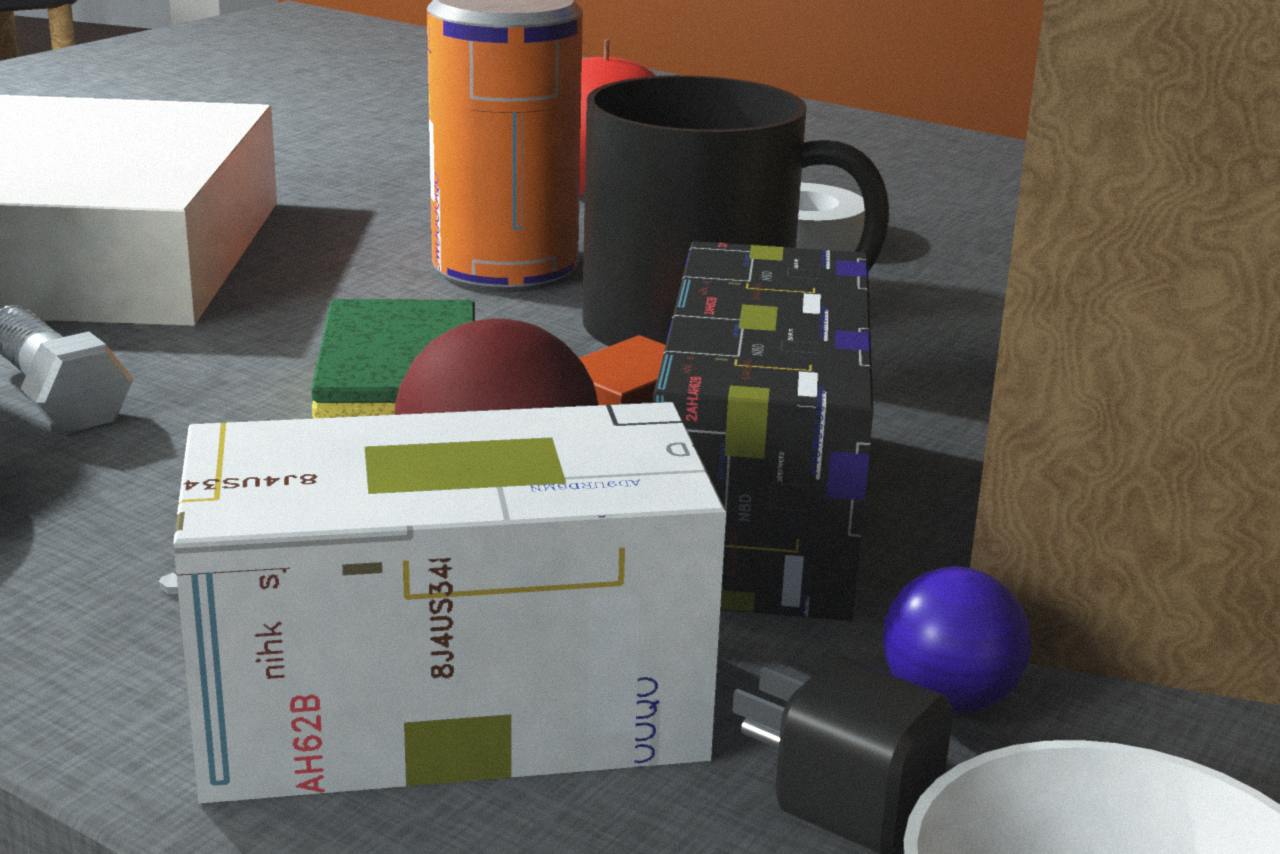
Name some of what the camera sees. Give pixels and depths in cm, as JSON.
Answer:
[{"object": "bolt", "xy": [64, 372], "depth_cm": 59.9}, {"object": "box", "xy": [446, 598], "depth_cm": 41.2}]

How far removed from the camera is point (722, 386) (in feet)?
1.619

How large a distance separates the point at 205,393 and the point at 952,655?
32.4 centimetres

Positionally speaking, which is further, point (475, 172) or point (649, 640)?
point (475, 172)

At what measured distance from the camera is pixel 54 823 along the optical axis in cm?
42.3

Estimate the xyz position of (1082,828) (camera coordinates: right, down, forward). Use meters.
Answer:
(0.107, 0.097, 0.413)

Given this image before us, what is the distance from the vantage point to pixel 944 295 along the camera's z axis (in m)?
0.768

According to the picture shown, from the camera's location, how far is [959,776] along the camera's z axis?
40.5cm

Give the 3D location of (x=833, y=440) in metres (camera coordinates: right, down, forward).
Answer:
(0.055, 0.004, 0.488)

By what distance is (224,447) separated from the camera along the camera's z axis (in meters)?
0.437

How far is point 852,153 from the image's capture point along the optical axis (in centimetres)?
68.2

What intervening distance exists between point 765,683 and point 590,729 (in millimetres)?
47

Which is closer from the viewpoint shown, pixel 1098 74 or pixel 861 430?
pixel 1098 74

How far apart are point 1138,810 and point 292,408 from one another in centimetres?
35.0

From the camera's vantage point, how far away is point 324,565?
0.402 m

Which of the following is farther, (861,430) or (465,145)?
(465,145)

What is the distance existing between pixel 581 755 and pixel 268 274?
1.279ft

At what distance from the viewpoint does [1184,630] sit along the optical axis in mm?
479
